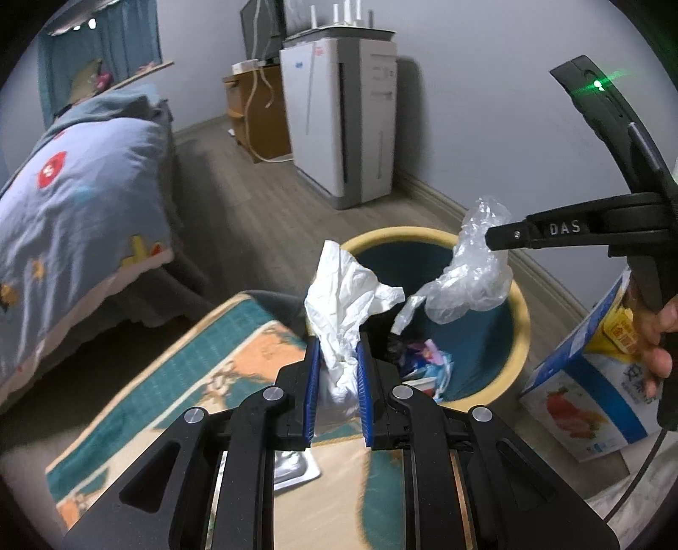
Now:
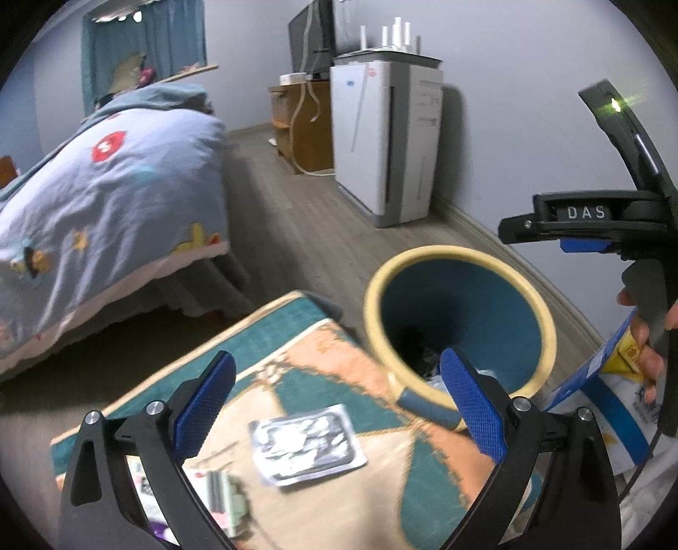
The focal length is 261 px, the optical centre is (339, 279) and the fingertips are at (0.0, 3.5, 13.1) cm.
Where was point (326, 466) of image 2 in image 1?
[279, 480]
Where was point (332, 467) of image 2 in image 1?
[285, 480]
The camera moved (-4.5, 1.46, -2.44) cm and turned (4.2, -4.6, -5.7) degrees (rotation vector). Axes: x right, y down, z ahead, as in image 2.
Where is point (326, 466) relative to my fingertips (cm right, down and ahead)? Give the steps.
Match in image 1: (279, 480)
Lens distortion: too large to triangulate
Estimated depth: about 18.8 cm
Right of the camera: about -1.2 cm
Down from the camera: about 16.6 cm
Offset = (right, down, depth) - fingertips = (-1.2, 16.6, 18.8) - (0.0, 3.5, 13.1) = (-1.2, 13.1, 5.7) cm
Would closing now pinch that exact spot? no
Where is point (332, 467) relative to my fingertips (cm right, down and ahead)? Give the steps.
Match in image 1: (285, 480)
Lens distortion: too large to triangulate
Estimated depth: about 18.9 cm
Right of the camera: about -0.6 cm
Down from the camera: about 16.8 cm
Offset = (right, down, depth) - fingertips = (-0.6, 16.8, 18.9) - (0.0, 3.5, 13.1) = (-0.6, 13.3, 5.8) cm
Would closing now pinch that exact spot? no
